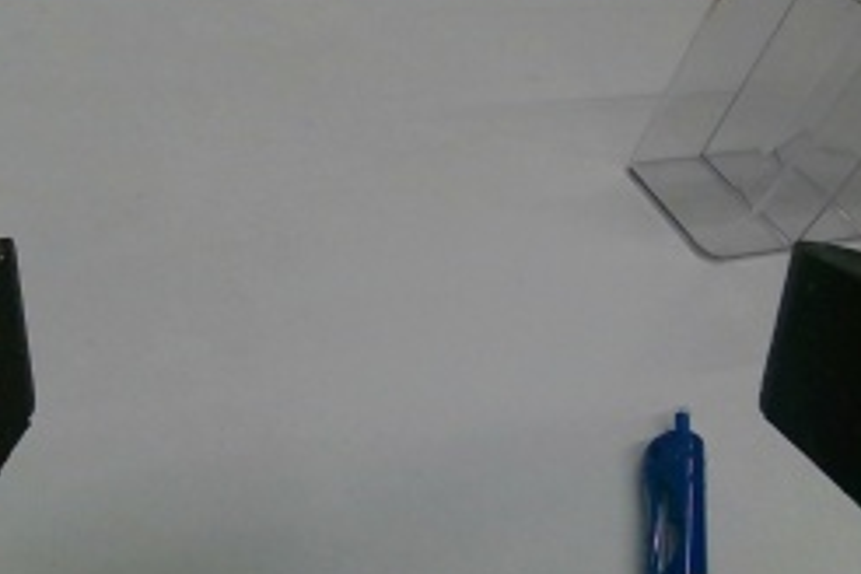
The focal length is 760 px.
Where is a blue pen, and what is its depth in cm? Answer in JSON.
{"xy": [673, 453], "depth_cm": 20.5}
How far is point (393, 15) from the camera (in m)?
0.378
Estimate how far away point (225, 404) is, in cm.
20.3
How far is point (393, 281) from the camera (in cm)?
24.6
